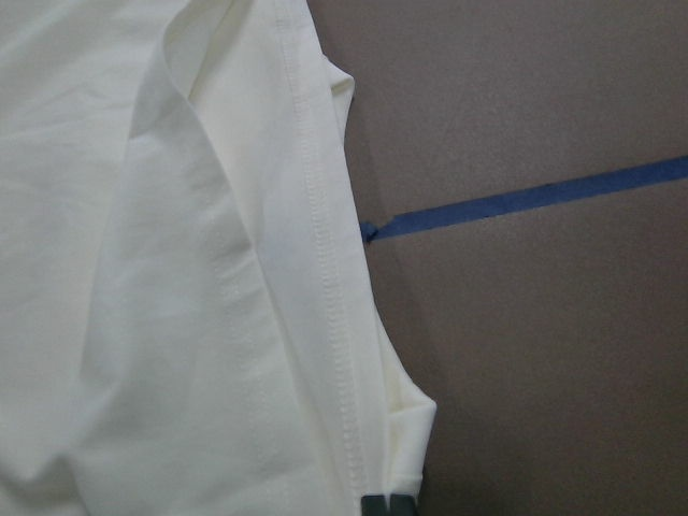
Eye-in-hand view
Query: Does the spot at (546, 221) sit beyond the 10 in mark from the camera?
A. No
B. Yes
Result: A.
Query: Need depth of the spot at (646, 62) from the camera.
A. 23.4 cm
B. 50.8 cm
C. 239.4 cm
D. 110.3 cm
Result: A.
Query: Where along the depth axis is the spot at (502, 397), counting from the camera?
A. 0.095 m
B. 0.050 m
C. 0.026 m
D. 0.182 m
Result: D.
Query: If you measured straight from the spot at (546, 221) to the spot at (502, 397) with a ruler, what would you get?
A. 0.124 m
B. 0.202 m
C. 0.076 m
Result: C.
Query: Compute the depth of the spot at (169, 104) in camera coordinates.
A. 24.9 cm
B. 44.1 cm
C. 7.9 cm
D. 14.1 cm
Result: A.
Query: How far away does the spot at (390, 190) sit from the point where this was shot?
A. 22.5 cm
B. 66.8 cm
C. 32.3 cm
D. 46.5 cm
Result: A.
